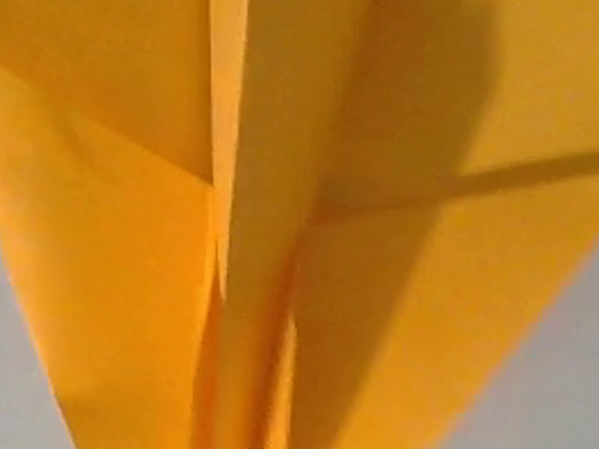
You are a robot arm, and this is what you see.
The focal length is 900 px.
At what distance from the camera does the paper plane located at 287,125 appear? About 13 cm
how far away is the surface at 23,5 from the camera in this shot About 14 cm
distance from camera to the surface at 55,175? About 15 cm
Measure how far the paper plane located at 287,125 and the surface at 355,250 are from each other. About 3 cm
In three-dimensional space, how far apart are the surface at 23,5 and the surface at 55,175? About 3 cm
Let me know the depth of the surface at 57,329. About 15 cm
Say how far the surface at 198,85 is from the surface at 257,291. About 4 cm
